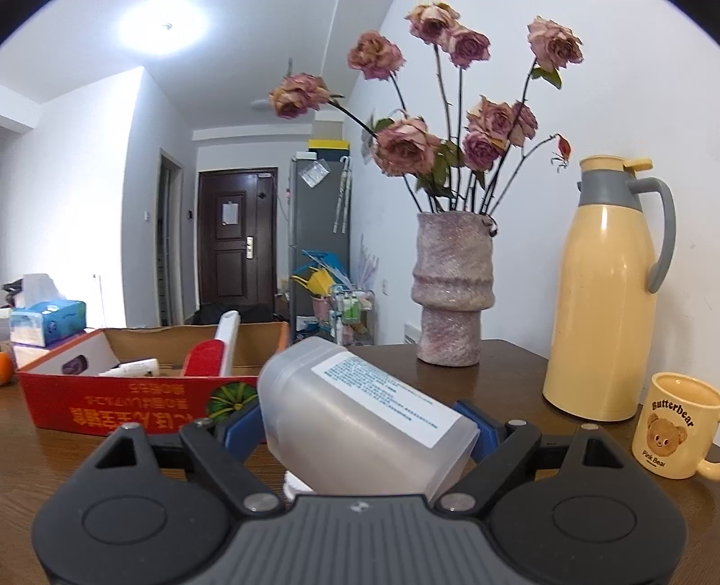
Check whether the pink vase measures more than 200 mm from side to side. Write 1 for yes and 0 for no. Answer: 0
Give the true size of the pink vase along its longest axis. Answer in mm. Answer: 239 mm
The pink vase — depth (mm)? Answer: 477 mm
What distance is the red cardboard box from the camera at (mm)? Answer: 249 mm
